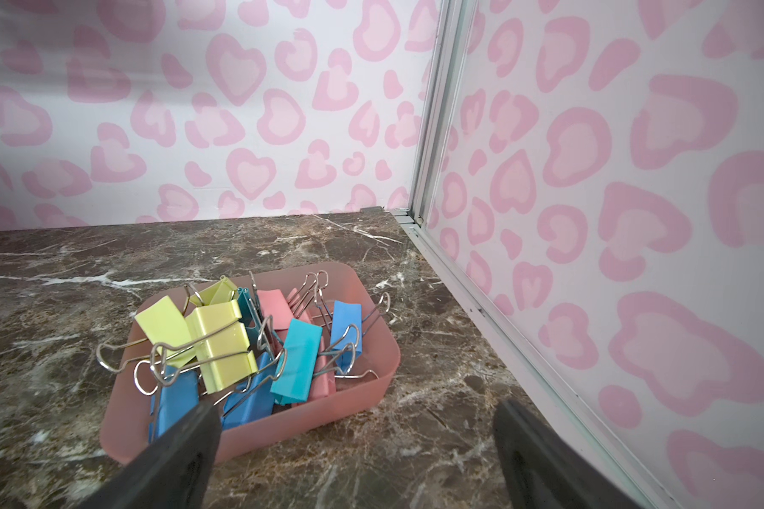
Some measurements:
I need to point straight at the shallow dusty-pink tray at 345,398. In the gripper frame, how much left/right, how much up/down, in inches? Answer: 0.3 inches to the left and 2.9 inches down
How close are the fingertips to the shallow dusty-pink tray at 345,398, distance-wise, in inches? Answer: around 3.9 inches
